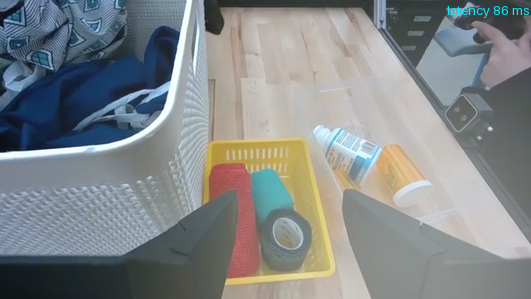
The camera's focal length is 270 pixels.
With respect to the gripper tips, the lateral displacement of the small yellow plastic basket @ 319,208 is 42 mm right.
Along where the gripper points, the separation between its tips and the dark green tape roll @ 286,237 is 122 mm.
